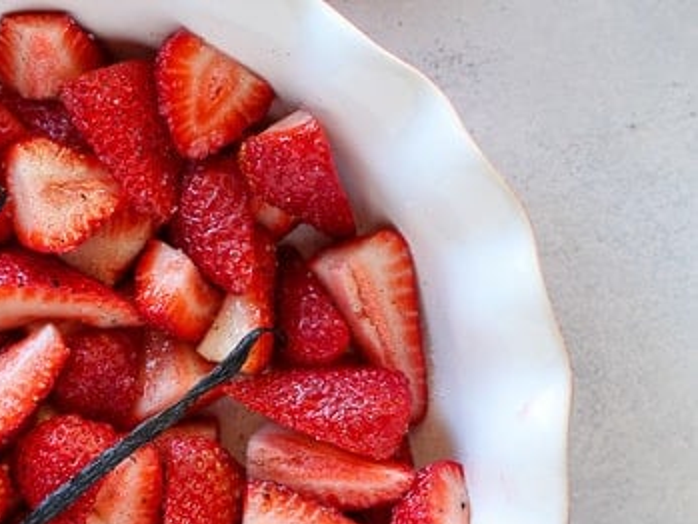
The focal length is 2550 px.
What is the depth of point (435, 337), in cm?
63.4
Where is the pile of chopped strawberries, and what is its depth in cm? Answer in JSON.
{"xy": [27, 403], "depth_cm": 63.3}
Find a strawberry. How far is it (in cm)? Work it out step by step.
Position in the image: (381, 305)
Edges: (353, 239), (425, 413)
Apparent size = sqrt((425 - 353)^2 + (413 - 239)^2) = 188 px
True size: about 4.7 cm
Depth = focal length * true size / apparent size = 2550 * 4.7 / 188 = 63.8 cm
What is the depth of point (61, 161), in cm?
63.0
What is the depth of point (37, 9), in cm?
62.6
